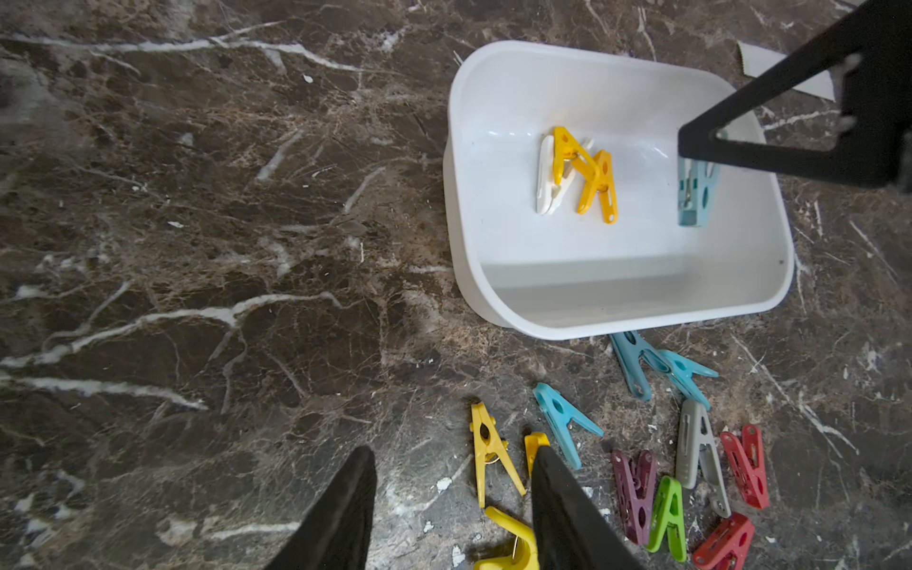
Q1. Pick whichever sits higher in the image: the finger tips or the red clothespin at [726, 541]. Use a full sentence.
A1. The finger tips are higher in the image.

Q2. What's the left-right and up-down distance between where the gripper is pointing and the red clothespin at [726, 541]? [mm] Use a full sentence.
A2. Along its own axes, the gripper should go toward the red clothespin at [726, 541] by 201mm to the right and 173mm down.

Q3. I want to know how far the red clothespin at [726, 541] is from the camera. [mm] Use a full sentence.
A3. The red clothespin at [726, 541] has a depth from the camera of 232mm.

